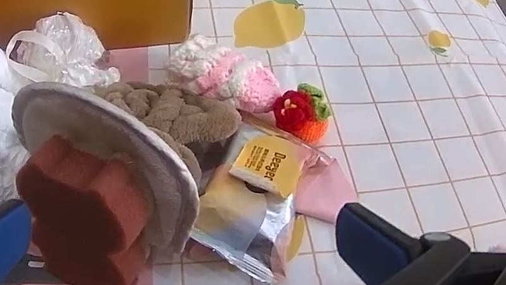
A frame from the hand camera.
If sunlight bounced off a mirror at the crocheted strawberry at (303, 113) and landed on the rust-brown sponge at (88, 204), which way in the frame would the reflected light travel, left or right?
Answer: Left
In the camera image, is it false that the crocheted strawberry at (303, 113) isn't on the rust-brown sponge's right?
Answer: Yes
With two side-by-side cameras at this spot, which would have the smaller pixel offset between views: the crocheted strawberry at (303, 113) or the rust-brown sponge?
Answer: The crocheted strawberry
Suppose a cable pulls the crocheted strawberry at (303, 113) and the rust-brown sponge toward the lens at the same speed. Does the crocheted strawberry at (303, 113) arrive first?
Answer: No
